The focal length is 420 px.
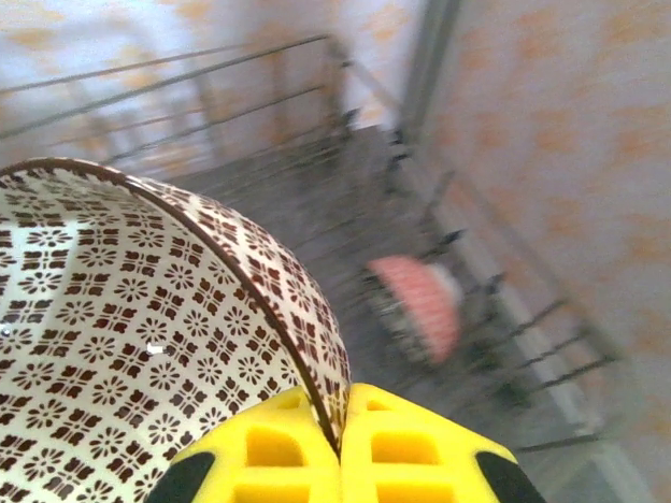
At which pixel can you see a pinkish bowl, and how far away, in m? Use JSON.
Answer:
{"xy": [419, 305], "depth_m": 0.338}

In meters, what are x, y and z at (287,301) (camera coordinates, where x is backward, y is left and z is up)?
(-0.076, 0.009, -0.009)

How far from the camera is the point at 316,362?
0.073 m

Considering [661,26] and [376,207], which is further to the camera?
[376,207]

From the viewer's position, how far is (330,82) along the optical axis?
21.13 inches

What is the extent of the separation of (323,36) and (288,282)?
47.1 centimetres

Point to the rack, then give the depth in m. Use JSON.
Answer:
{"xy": [210, 69], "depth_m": 0.456}

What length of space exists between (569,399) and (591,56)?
34.3 cm

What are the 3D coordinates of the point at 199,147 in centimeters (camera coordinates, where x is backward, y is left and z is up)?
(-53.8, 17.4, 13.3)

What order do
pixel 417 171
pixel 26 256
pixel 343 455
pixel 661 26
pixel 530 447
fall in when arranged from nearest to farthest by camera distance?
pixel 343 455 < pixel 26 256 < pixel 661 26 < pixel 530 447 < pixel 417 171

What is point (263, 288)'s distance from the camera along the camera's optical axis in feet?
0.234

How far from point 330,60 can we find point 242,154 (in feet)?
0.560

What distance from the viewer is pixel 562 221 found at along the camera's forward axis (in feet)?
1.461

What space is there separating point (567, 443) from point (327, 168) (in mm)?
429

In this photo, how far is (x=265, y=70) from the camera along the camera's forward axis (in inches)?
19.10

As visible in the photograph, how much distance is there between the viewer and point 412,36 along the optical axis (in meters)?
0.525

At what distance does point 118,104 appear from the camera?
44.8 cm

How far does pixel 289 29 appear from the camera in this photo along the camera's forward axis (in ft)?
1.495

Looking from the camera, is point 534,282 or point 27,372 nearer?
point 27,372
